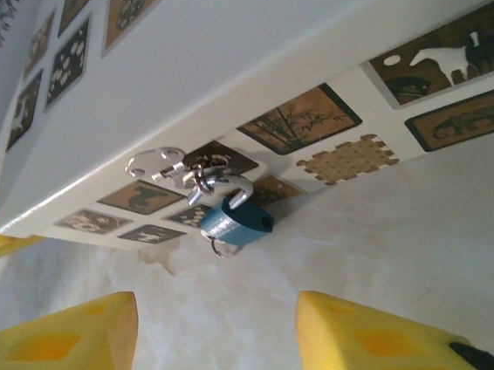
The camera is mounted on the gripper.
**Question:** Before grasping the metal hasp at (158, 165), does the gripper need to go left?
**Answer:** yes

**Question:** Checking: how far is the small blue padlock at (235, 221) from my camera right now? Answer in a sentence.
**Answer:** It's 0.138 meters away.

**Question:** How far apart are the jaw tips and the box at (241, 44)? Tell me briefly.
**Answer:** 0.069 meters.

**Question:** State the lateral offset of the small blue padlock at (235, 221) with respect to the gripper tips. Tell me briefly.
**Answer:** 0.008 meters to the right, approximately.

